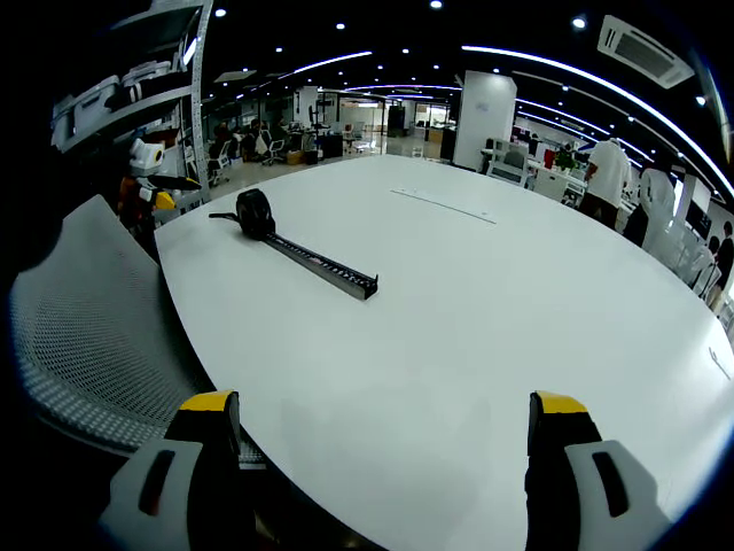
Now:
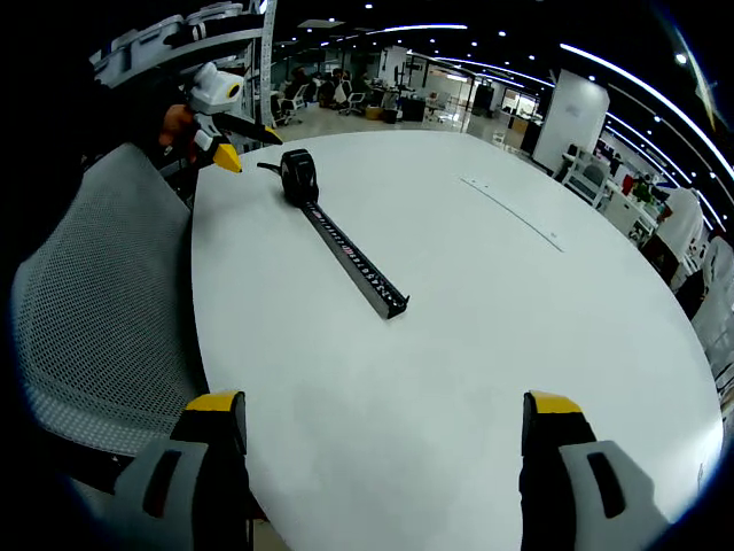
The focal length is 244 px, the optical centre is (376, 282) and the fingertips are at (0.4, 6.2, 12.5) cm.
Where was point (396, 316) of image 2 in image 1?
[371, 296]
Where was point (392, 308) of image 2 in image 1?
[367, 289]
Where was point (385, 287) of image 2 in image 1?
[356, 276]
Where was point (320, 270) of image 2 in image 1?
[292, 279]
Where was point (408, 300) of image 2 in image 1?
[377, 279]
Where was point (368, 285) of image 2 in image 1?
[341, 279]
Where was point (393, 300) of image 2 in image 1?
[366, 282]
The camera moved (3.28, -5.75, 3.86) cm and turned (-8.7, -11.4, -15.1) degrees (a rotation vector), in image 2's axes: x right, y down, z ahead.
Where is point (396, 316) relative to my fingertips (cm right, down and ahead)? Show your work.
Same point in image 1: (371, 296)
Lens distortion: small
With the camera's turn undone = (371, 296) rotated by (8.7, 11.4, 15.1) degrees = (421, 264)
Disparity in y = 264 - 316 = -52 px
Pixels from centre = 264 - 282 = -18 px
Depth = (focal length · move down - pixels from centre · move ahead) / disparity = (244 · (-5.75) - (-18) · 3.86) / (-52) = (-1403 - (-69.48)) / (-52) = -1333.52 / (-52) = 25.6 cm
Right of the camera = (x - centre x) · depth / focal length = (396 - 376) · 25.6 / 244 = 2.1 cm
Down from the camera = (y - centre y) · depth / focal length = (316 - 282) · 25.6 / 244 = 3.6 cm
Offset = (right, down, depth) - fingertips = (2.1, 3.6, 25.6) - (0.4, 6.2, 12.5) = (1.7, -2.6, 13.1) cm
Between the fingers? no
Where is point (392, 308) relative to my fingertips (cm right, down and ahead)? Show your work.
Same point in image 1: (367, 289)
Lens distortion: small
With the camera's turn undone = (367, 289) rotated by (8.7, 11.4, 15.1) degrees = (419, 256)
Disparity in y = 256 - 308 = -52 px
Pixels from centre = 256 - 282 = -26 px
Depth = (focal length · move down - pixels from centre · move ahead) / disparity = (244 · (-5.75) - (-26) · 3.86) / (-52) = (-1403 - (-100.36)) / (-52) = -1302.64 / (-52) = 25.1 cm
Right of the camera = (x - centre x) · depth / focal length = (392 - 376) · 25.1 / 244 = 1.6 cm
Down from the camera = (y - centre y) · depth / focal length = (308 - 282) · 25.1 / 244 = 2.7 cm
Offset = (right, down, depth) - fingertips = (1.6, 2.7, 25.1) - (0.4, 6.2, 12.5) = (1.2, -3.5, 12.6) cm
Between the fingers? no
